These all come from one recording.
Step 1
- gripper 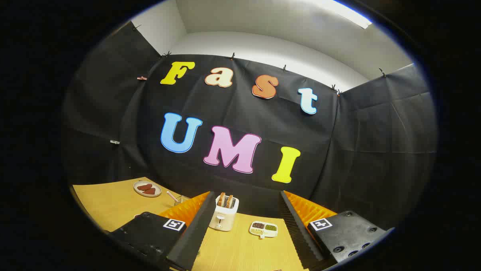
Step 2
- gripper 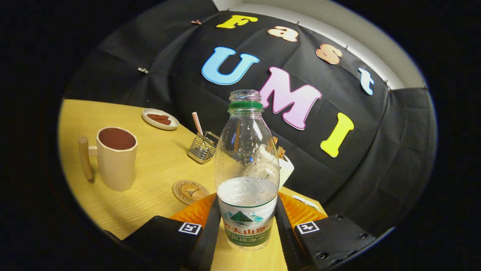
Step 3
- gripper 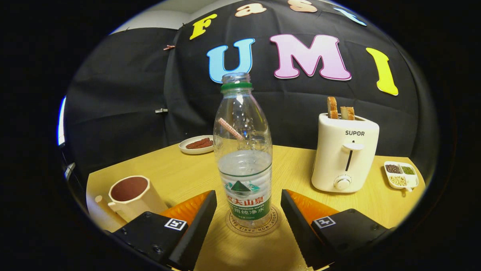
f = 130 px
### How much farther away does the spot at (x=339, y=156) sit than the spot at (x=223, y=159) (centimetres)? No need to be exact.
about 6 cm

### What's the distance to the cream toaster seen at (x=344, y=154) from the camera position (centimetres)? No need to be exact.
about 16 cm

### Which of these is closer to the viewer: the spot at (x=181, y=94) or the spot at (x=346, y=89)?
the spot at (x=346, y=89)

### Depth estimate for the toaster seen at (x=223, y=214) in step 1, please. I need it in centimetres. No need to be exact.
about 48 cm

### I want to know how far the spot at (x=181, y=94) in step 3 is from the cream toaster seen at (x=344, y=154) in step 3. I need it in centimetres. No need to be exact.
about 101 cm

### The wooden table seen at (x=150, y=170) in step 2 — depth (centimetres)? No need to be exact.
about 26 cm

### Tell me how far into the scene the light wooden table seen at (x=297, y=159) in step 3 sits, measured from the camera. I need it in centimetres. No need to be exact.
about 37 cm

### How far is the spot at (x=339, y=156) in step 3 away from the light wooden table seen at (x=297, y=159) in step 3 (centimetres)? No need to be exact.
about 20 cm

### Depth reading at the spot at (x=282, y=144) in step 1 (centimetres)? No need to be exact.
about 88 cm

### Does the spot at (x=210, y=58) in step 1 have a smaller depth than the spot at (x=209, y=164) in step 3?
no

